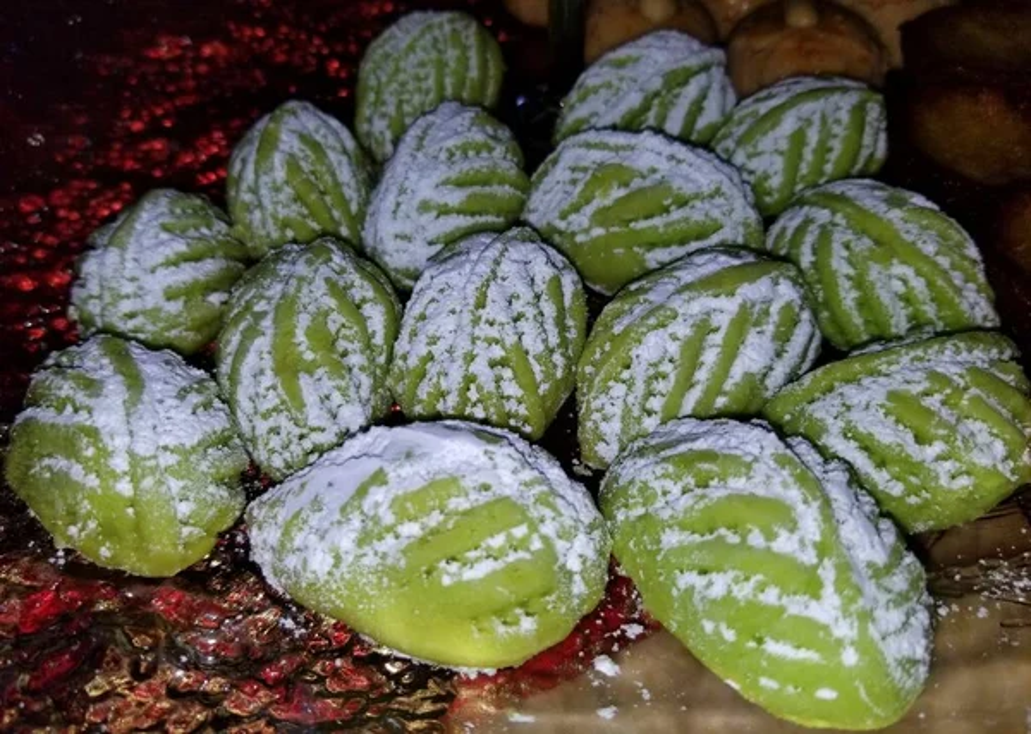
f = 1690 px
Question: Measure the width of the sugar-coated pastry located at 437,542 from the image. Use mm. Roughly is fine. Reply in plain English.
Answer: 35 millimetres or so.

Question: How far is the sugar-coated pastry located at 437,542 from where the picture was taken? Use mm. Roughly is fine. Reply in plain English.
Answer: Roughly 247 millimetres from the viewpoint.

